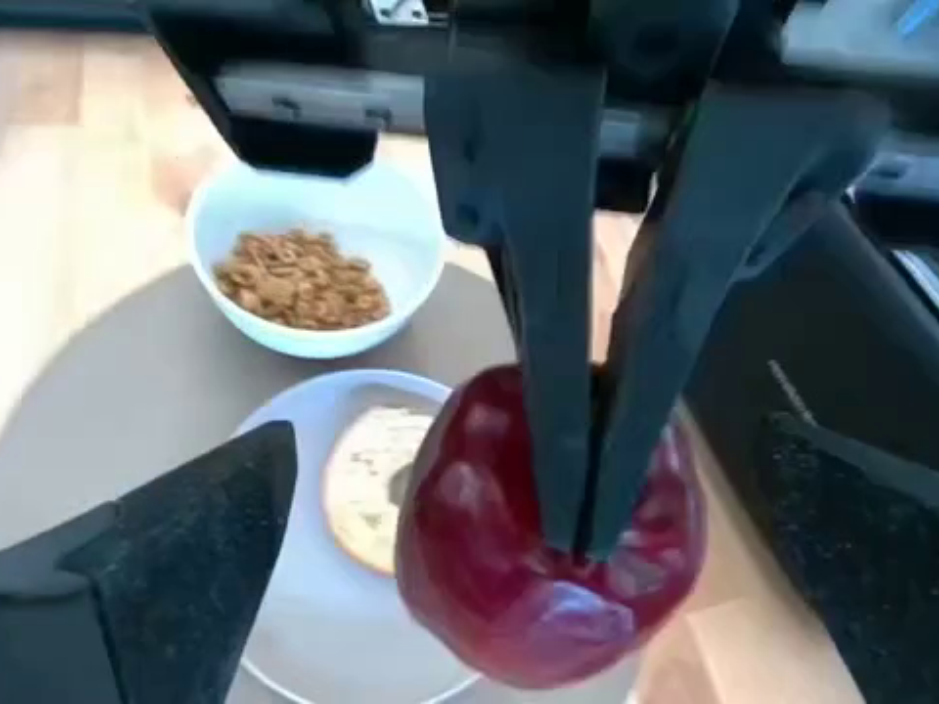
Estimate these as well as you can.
In this photo, is the small white plate @ (294, 626) on the right or the left side of the gripper? Answer: left
From the camera's view, is the gripper positioned to the right of the bagel? (Y/N) Answer: Y
Picture the gripper moving 10 centimeters forward the way it points: would its fingertips end up past the bagel? (Y/N) Answer: N
I need the small white plate @ (294, 626) at the red fruit @ (484, 538). Do I move it left or right in the picture? Answer: right
